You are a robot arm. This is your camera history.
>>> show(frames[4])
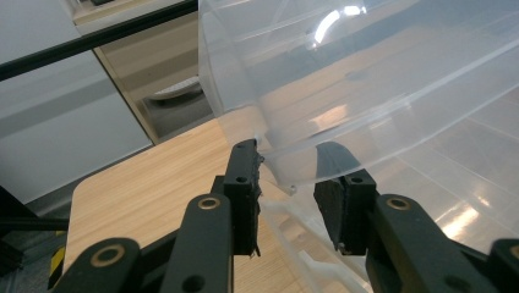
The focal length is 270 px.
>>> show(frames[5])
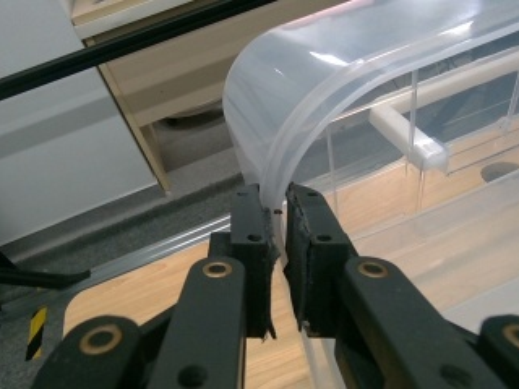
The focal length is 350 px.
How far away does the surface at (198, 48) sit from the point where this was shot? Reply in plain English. The camera is separated from the surface at (198, 48) by 122.3 centimeters.
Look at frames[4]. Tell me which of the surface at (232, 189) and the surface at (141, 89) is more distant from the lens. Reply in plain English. Comparing the surface at (232, 189) with the surface at (141, 89), the object at greater depth is the surface at (141, 89).
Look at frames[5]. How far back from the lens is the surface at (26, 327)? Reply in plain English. The z-distance from the camera to the surface at (26, 327) is 112.7 centimeters.
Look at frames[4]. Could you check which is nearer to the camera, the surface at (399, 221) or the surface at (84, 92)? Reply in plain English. Of the two, the surface at (399, 221) and the surface at (84, 92), the one nearest the camera is the surface at (399, 221).
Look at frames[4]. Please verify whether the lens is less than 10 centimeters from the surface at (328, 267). No
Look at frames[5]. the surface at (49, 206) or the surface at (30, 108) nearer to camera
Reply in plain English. Of the surface at (30, 108) and the surface at (49, 206), the one nearer the lens is the surface at (30, 108).
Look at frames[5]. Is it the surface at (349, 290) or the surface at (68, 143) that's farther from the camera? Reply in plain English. Comparing how far the surface at (349, 290) and the surface at (68, 143) are from the camera, the farther is the surface at (68, 143).
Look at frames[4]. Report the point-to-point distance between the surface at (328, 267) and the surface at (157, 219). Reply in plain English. The Euclidean distance from the surface at (328, 267) to the surface at (157, 219) measures 22.8 centimeters.
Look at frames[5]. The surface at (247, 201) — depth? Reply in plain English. The distance from the camera to the surface at (247, 201) is 10.5 centimeters.
